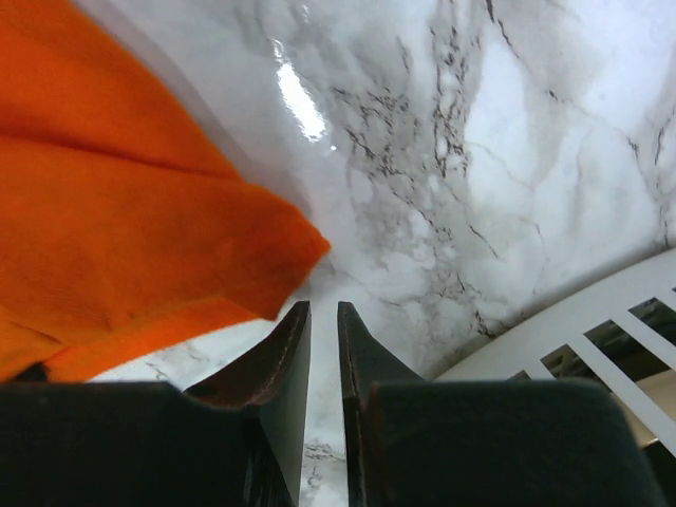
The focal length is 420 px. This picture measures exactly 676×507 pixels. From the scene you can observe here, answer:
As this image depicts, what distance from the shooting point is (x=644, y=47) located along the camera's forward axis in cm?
13.1

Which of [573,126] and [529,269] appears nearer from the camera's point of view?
[573,126]

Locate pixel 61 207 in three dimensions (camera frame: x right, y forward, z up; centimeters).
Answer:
(-7.3, 10.7, 1.3)

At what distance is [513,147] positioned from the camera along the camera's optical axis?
14.1 centimetres

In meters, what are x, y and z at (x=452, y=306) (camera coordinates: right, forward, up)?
(0.051, 0.189, -0.023)

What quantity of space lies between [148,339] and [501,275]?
146mm

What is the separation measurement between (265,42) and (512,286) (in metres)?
0.152

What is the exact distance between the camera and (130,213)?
0.112m

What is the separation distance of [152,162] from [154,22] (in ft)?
0.108

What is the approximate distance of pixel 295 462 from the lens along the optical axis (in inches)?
3.86

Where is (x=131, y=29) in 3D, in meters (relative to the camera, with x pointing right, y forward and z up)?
(-0.046, 0.090, 0.050)

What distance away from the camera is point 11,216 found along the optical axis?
4.16 inches

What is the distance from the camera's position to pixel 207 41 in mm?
95

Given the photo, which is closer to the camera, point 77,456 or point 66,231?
point 77,456

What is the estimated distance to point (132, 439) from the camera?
1.25 inches

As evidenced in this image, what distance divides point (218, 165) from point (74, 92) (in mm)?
36

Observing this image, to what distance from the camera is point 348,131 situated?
0.120 metres

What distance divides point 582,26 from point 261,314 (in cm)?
13.7

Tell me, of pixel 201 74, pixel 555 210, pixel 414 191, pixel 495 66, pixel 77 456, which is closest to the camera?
pixel 77 456

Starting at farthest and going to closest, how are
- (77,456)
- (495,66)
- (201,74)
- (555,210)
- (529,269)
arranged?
1. (529,269)
2. (555,210)
3. (495,66)
4. (201,74)
5. (77,456)

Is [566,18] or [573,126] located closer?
[566,18]

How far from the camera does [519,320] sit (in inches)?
8.38

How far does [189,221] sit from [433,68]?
81 millimetres
